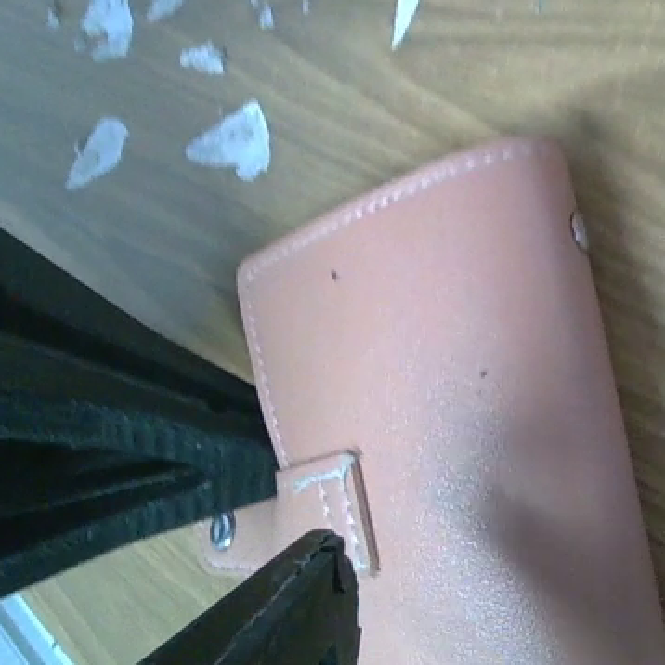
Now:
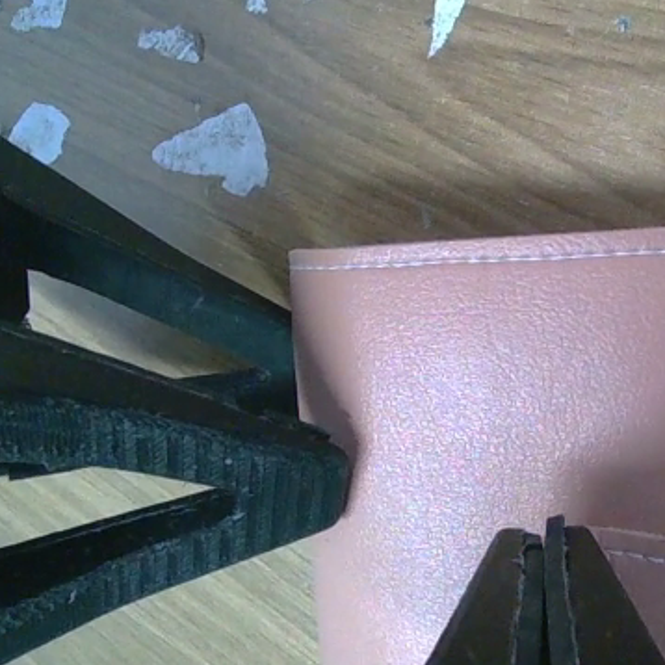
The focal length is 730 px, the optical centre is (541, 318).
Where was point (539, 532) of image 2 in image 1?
moved
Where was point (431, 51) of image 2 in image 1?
[393, 44]
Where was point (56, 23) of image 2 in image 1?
[123, 52]
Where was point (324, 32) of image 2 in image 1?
[314, 37]
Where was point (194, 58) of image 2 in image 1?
[219, 70]
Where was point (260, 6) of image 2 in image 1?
[269, 22]
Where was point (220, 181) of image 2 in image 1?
[234, 170]
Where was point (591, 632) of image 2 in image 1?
on the gripper
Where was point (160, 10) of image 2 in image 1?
[197, 33]
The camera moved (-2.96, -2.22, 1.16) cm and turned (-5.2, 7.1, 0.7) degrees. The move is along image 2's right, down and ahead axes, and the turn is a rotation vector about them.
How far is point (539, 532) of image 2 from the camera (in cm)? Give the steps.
Same point in image 1: it moved, so can't triangulate
Depth ~ 10.4 cm
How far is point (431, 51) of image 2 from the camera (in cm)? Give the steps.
Same point in image 1: (393, 44)
Lens distortion: small
With the camera's turn undone = (393, 44) rotated by (5.2, -7.1, -0.7) degrees = (284, -43)
Parallax in x = 284 - 431 = -147 px
Pixels from centre = 284 - 541 = -257 px
Depth = (focal length * move right - pixels from centre * move ahead) / parallax = (730 * (-2.96) - (-257) * 1.16) / (-147) = (-2160.8 - (-298.12)) / (-147) = -1862.68 / (-147) = 12.7 cm
